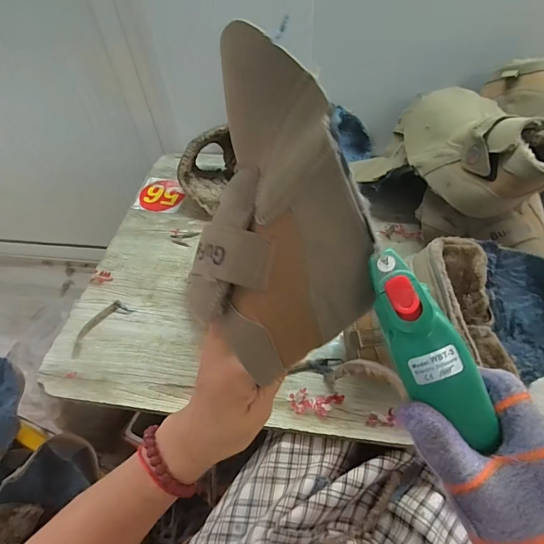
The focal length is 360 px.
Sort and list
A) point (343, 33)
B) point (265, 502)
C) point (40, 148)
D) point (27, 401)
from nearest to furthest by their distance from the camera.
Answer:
point (265, 502) → point (343, 33) → point (27, 401) → point (40, 148)

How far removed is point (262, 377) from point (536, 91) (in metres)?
0.642

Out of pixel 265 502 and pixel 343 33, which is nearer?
pixel 265 502

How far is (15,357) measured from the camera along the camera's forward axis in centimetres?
115.6

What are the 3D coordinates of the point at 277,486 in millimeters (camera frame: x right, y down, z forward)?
(7, 260, 443)

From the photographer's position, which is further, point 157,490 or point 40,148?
point 40,148

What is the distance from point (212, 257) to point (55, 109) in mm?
2032

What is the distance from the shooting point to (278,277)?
0.227 metres

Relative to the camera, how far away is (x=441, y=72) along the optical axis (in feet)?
2.465

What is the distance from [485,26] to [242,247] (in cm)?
76.5

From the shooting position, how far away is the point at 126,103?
2.936 ft

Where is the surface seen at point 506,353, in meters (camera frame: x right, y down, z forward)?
(0.296, 0.103, 0.461)

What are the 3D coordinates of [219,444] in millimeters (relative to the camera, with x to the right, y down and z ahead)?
(-39, 128, 270)

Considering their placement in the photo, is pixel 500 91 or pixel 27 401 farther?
pixel 27 401

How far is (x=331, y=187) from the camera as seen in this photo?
0.214 meters

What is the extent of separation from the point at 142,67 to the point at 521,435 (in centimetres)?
89.9

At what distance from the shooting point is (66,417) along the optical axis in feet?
2.702

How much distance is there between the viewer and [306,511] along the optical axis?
0.407 meters

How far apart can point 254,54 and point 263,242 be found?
12.0 centimetres

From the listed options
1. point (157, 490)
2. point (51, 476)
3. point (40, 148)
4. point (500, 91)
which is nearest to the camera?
point (157, 490)

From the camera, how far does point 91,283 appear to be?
2.115ft

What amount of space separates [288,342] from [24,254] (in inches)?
66.48

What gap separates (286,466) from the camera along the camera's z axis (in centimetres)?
45.7
